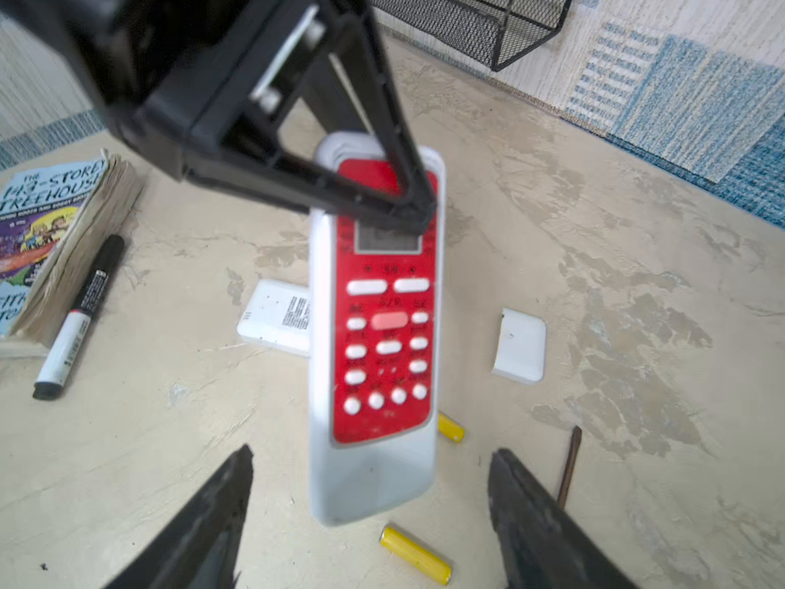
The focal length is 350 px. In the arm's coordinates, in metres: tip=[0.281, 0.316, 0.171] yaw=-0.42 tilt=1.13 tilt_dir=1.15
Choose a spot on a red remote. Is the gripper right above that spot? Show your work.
Red remote: at (383, 346)
Where the gripper would land: (367, 502)
Offset right in the picture ≈ 0.005 m
Offset up in the picture ≈ 0.041 m
Picture right, in the arm's axes = (cos(yaw), sin(yaw)) = (cos(-0.42), sin(-0.42)) = (0.913, -0.408)
Picture up, in the arm's axes = (-sin(yaw), cos(yaw)) = (0.408, 0.913)
Move = offset right * picture right + offset up * picture up = 0.005 * (0.913, -0.408) + 0.041 * (0.408, 0.913) = (0.021, 0.035) m
Goal = tip + move = (0.281, 0.316) + (0.021, 0.035) = (0.302, 0.351) m
Length of the move = sqrt(0.021^2 + 0.035^2) = 0.041 m
Lined up (within 0.02 m)? 0.041 >= 0.02, so no
